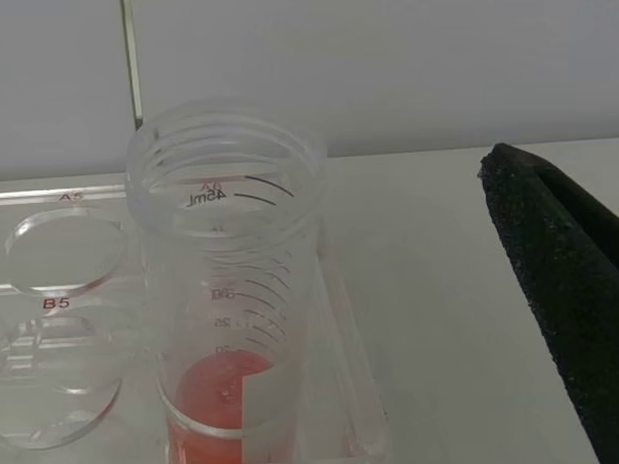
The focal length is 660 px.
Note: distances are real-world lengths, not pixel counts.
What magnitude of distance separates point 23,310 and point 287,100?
150 mm

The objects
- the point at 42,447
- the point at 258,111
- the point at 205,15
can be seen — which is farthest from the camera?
the point at 258,111

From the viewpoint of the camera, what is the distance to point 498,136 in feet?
1.144

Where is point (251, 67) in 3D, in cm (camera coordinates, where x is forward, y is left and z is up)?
(28.8, 2.6, 7.2)

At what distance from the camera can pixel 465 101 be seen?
1.078 feet

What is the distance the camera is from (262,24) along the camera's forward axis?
274 mm

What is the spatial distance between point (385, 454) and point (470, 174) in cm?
15.7

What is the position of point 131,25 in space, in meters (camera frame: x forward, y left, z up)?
(0.259, 0.072, 0.085)

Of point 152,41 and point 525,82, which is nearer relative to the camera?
point 152,41

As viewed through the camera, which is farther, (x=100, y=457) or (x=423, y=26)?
(x=423, y=26)

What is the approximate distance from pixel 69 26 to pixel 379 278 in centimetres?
16.3

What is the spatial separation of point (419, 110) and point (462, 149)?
0.118ft

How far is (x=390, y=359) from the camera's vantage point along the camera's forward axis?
0.823 feet

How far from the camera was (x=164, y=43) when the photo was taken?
0.883 feet

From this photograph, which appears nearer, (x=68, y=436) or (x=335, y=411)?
(x=68, y=436)

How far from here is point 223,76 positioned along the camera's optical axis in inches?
11.33

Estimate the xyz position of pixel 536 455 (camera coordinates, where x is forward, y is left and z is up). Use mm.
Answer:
(228, -68, -68)

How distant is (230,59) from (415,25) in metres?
0.080

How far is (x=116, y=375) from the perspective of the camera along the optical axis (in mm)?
217

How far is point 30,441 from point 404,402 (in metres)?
0.123

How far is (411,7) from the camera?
0.935 feet

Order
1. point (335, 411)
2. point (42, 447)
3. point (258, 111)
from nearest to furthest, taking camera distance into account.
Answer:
point (42, 447), point (335, 411), point (258, 111)

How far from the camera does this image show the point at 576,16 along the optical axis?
1.010ft
